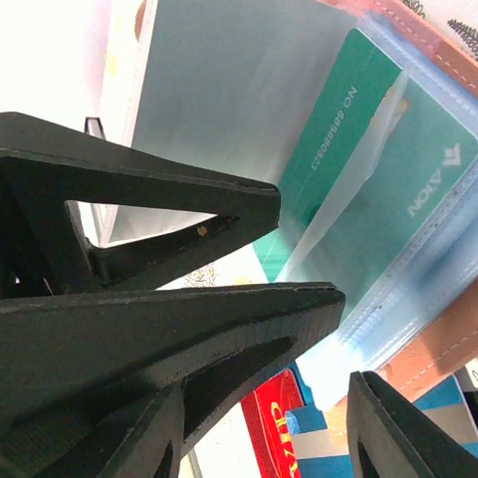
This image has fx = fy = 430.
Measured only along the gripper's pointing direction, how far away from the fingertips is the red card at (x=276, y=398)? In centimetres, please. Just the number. 6.0
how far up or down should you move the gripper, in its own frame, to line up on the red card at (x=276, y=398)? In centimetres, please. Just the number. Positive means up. -6.2
